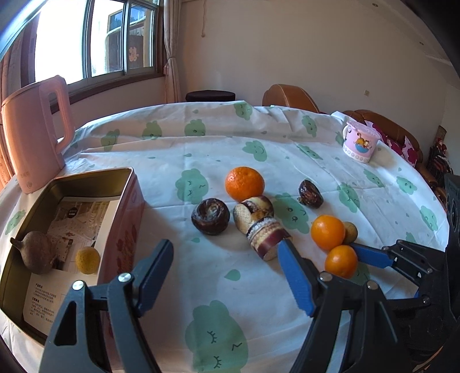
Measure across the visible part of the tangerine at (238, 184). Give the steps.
Actual size: about 4.4 cm
Endpoints: (225, 189), (262, 176)
Apparent size = sqrt((262 - 225)^2 + (189 - 176)^2) = 39 px
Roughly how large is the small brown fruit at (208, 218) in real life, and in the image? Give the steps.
Actual size: about 3.6 cm
Endpoints: (198, 229), (224, 203)
Apparent size = sqrt((224 - 198)^2 + (229 - 203)^2) = 37 px
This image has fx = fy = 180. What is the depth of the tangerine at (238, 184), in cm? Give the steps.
Distance from the camera = focal length * actual size / apparent size = 180 * 4.4 / 39 = 20.3 cm
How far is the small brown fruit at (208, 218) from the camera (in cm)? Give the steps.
Distance from the camera = focal length * actual size / apparent size = 180 * 3.6 / 37 = 17.5 cm
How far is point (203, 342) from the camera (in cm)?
9.4
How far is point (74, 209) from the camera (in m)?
0.176
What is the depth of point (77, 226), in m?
0.159
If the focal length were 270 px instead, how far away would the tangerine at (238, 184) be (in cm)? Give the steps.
Distance from the camera = focal length * actual size / apparent size = 270 * 4.4 / 39 = 30.5 cm
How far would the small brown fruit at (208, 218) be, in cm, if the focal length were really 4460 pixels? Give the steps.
Distance from the camera = focal length * actual size / apparent size = 4460 * 3.6 / 37 = 433.9 cm
